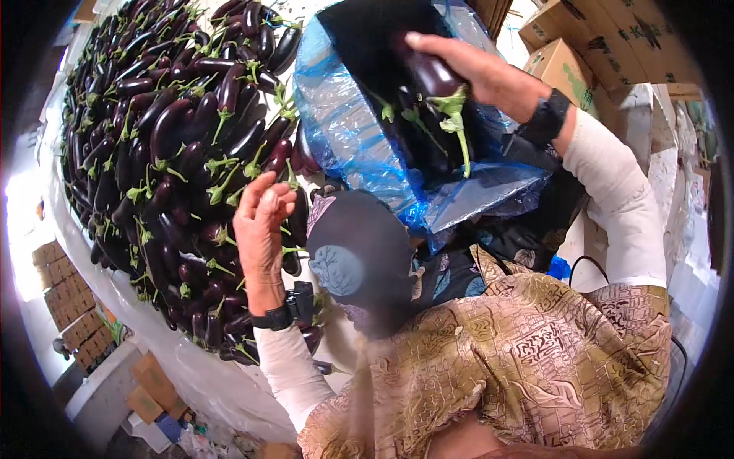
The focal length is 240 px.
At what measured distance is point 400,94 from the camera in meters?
0.393

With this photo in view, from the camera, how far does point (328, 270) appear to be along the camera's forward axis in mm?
205

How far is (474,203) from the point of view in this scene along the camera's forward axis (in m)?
0.261

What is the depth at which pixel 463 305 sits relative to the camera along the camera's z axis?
296 mm

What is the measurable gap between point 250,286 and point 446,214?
27.4 centimetres

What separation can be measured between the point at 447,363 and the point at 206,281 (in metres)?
0.825

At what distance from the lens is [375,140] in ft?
1.050

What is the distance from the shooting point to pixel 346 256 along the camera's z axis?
20.5cm

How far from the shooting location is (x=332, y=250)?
0.667 feet

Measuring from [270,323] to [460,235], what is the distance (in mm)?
370

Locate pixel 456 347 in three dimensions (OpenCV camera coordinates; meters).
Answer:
(0.095, 0.142, 0.214)

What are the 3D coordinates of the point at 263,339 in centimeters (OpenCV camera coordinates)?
(-15.4, 18.1, 28.7)

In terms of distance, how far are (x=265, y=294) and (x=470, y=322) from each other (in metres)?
0.275

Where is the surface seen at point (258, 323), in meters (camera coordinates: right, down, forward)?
(-0.157, 0.153, 0.285)

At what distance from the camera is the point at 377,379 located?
24.0 cm

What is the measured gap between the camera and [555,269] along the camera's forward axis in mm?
594
